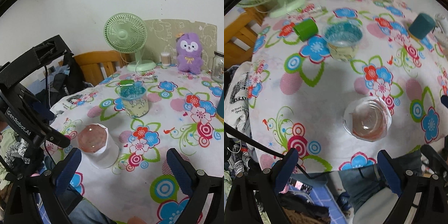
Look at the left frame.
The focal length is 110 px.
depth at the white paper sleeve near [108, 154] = 19 cm
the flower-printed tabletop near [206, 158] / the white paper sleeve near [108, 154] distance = 20 cm
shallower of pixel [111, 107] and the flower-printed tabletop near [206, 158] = the flower-printed tabletop near [206, 158]
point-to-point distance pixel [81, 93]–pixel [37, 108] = 60 cm
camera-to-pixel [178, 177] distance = 7 cm
